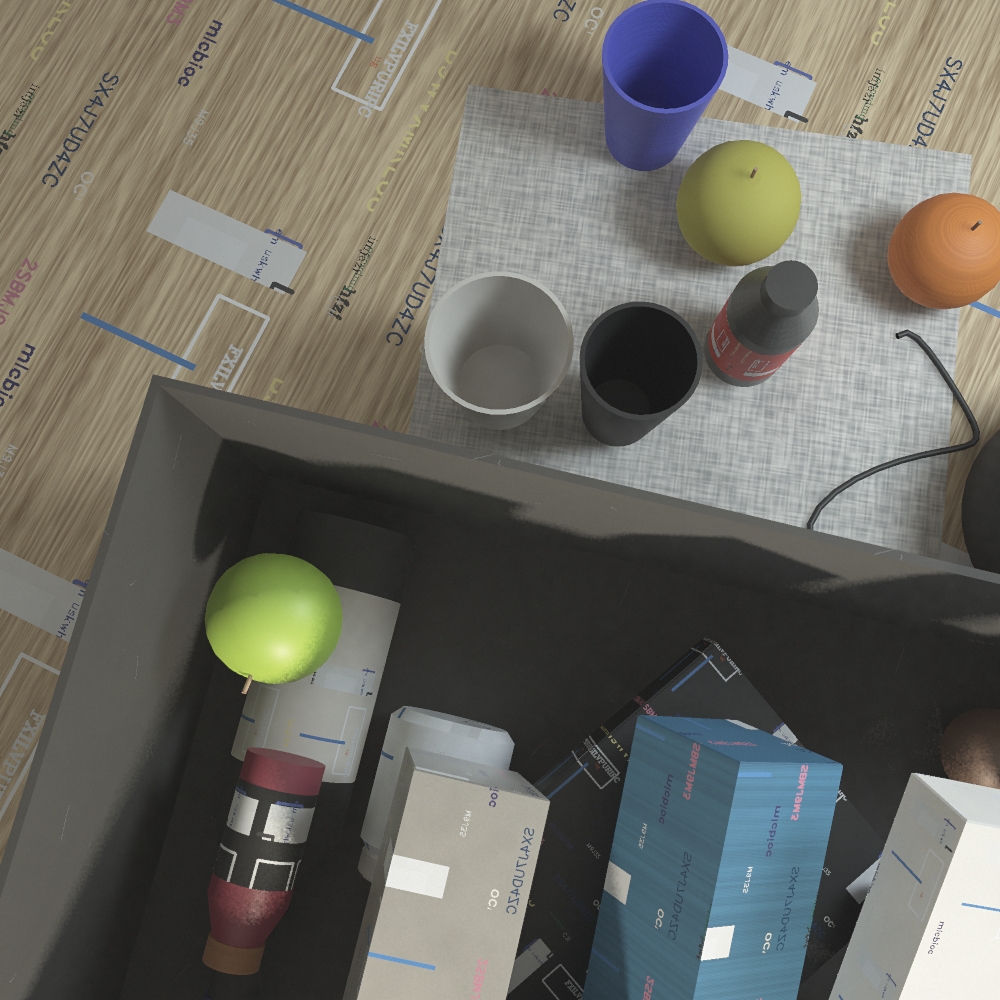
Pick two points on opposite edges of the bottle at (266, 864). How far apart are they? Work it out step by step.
Physical span ≈ 4.3 cm
Opposite edges: (218, 852), (297, 873)
Apparent span = √((297 − 218)² + (873 − 852)²) = 82 px
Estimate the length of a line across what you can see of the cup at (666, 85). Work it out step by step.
Physical span ≈ 7.6 cm
Opposite edges: (603, 85), (719, 85)
Apparent span = 719 − 603 = 116 px
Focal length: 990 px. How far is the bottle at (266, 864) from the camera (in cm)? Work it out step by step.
Distance = focal length × physical span ÷ apparent span = 990 × 4.3 ÷ 82 = 51.9 cm
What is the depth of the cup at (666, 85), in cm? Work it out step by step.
Distance = focal length × physical span ÷ apparent span = 990 × 7.6 ÷ 116 = 64.9 cm
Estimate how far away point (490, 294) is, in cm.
61.5
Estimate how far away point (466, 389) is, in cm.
67.5
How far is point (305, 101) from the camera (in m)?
0.72
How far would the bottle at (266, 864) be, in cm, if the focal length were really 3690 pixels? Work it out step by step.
Distance = focal length × physical span ÷ apparent span = 3690 × 4.3 ÷ 82 = 193.5 cm
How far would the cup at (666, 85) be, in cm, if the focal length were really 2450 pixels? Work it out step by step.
Distance = focal length × physical span ÷ apparent span = 2450 × 7.6 ÷ 116 = 160.5 cm
